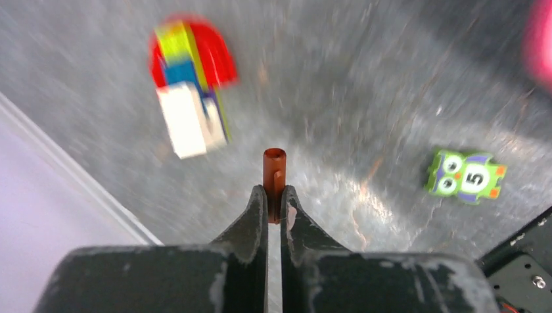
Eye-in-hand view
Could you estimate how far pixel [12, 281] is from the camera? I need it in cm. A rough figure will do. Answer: 31 centimeters
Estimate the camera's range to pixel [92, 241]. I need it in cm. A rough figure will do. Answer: 41 centimeters
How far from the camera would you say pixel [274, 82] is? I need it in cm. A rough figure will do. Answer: 33 centimeters
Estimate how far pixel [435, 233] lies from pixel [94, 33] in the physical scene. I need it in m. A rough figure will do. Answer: 0.49 meters
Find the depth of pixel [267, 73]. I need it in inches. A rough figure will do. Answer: 13 inches
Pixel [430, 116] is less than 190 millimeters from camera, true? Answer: No
